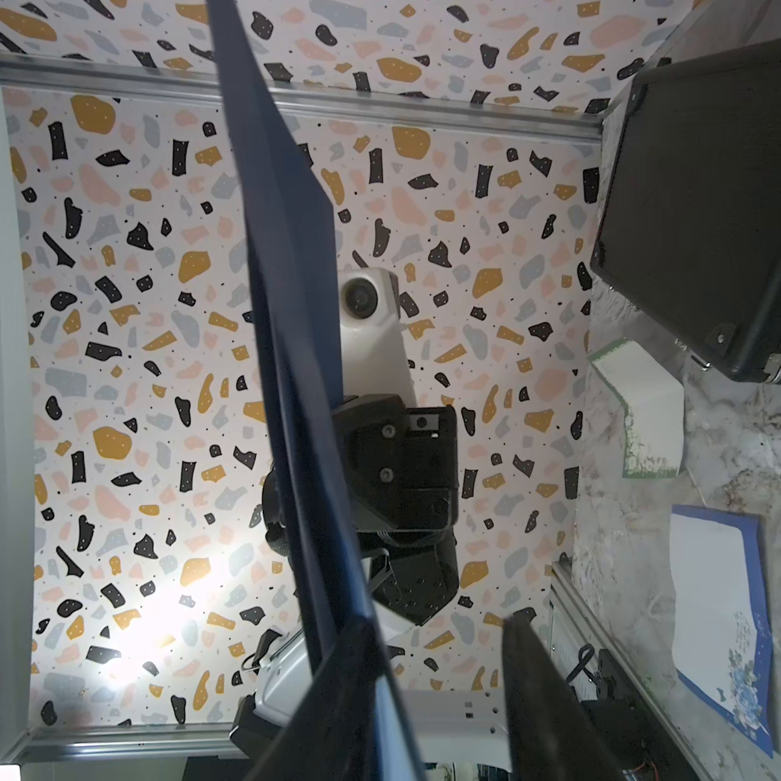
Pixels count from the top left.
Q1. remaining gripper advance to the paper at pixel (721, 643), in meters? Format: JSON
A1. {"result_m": 0.199}

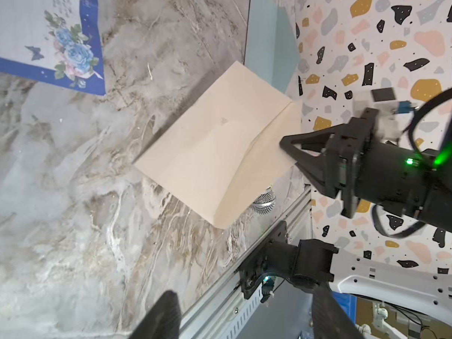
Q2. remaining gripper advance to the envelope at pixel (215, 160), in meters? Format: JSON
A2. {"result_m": 0.209}

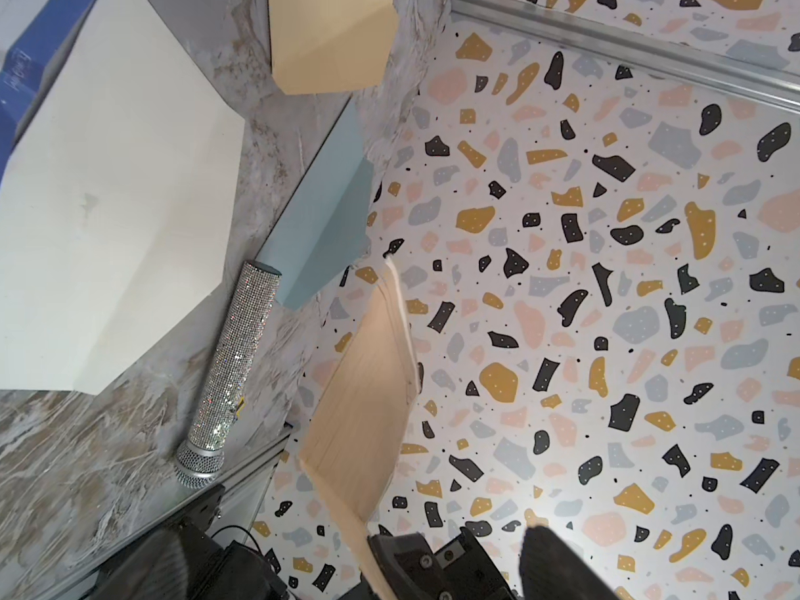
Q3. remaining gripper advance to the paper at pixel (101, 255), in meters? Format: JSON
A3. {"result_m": 0.202}

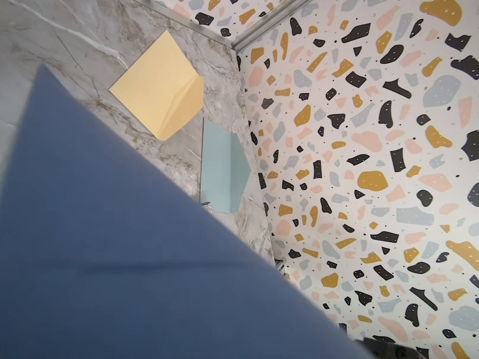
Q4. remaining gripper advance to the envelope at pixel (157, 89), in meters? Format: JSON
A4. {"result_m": 0.393}

